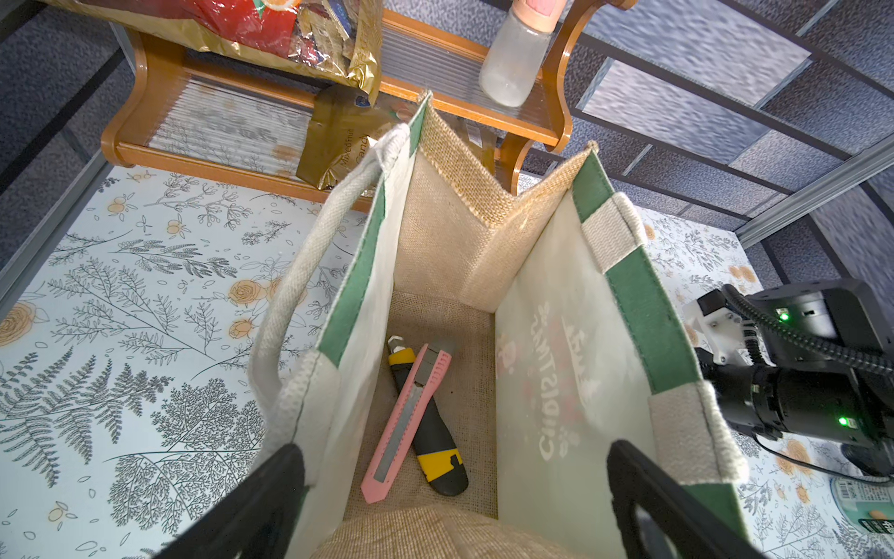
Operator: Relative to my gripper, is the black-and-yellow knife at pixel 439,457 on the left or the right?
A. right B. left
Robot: B.
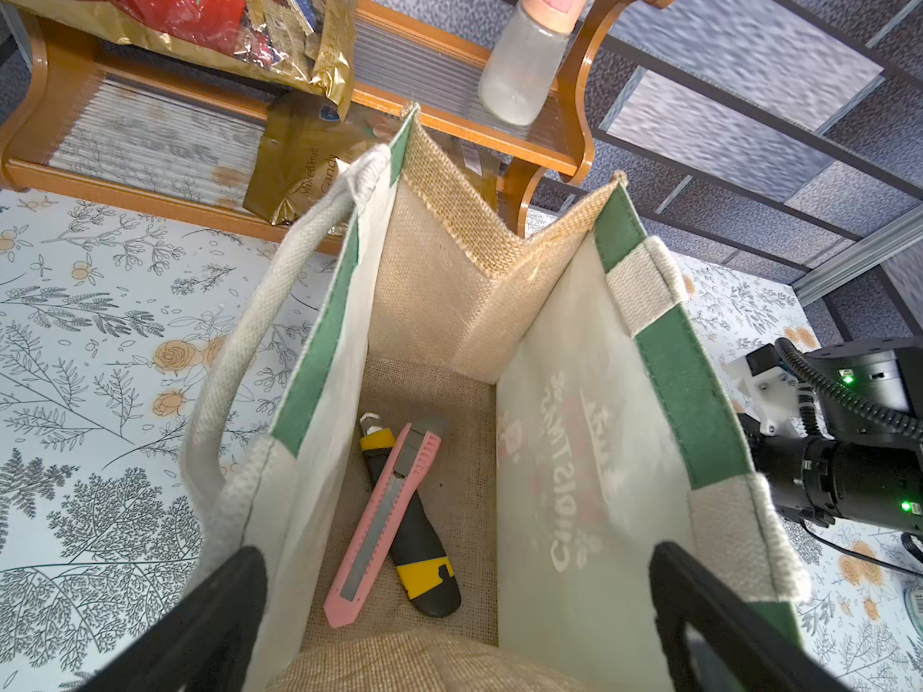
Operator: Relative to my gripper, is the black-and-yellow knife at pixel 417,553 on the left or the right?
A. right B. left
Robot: B.
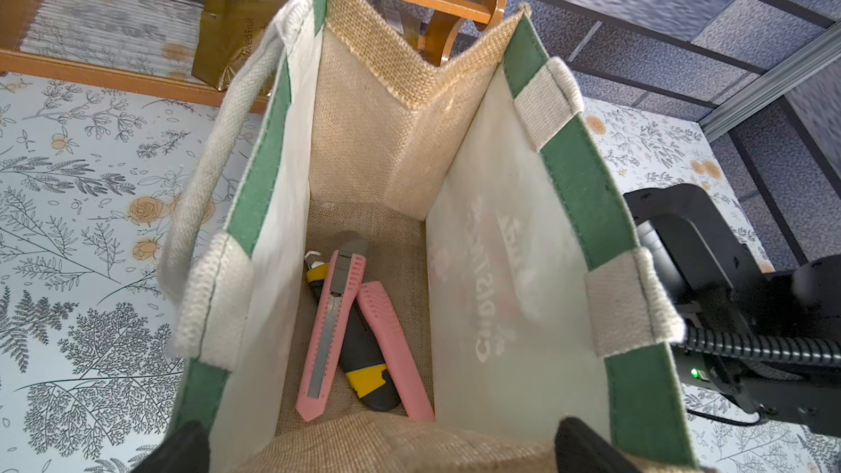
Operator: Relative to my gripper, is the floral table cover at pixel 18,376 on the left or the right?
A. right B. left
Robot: B.
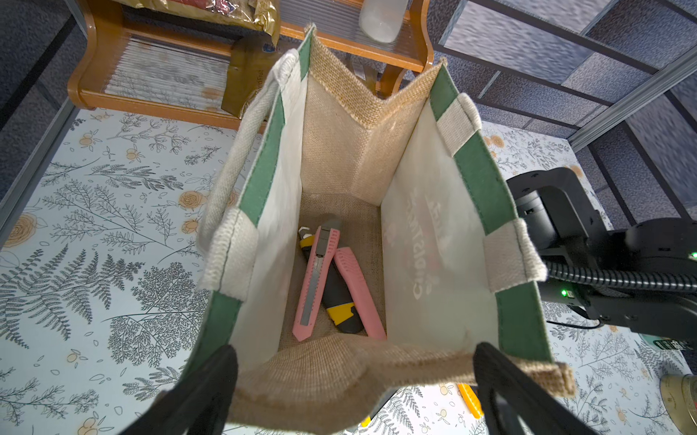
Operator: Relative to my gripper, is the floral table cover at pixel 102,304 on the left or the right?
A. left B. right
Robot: A.
